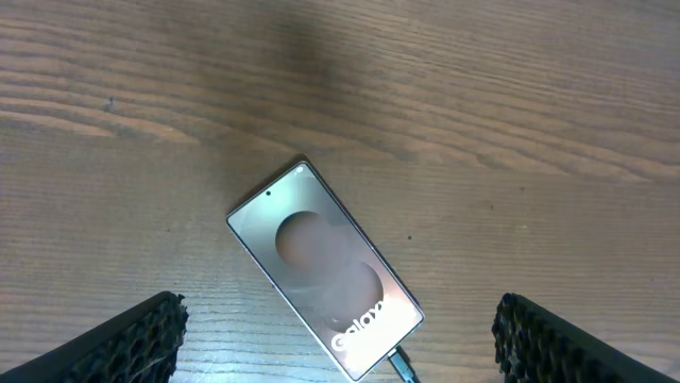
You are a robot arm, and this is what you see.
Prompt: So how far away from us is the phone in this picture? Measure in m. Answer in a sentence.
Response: The depth is 0.278 meters.

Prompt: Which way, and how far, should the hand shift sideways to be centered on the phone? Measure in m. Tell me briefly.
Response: Roughly 0.014 meters to the left for the phone.

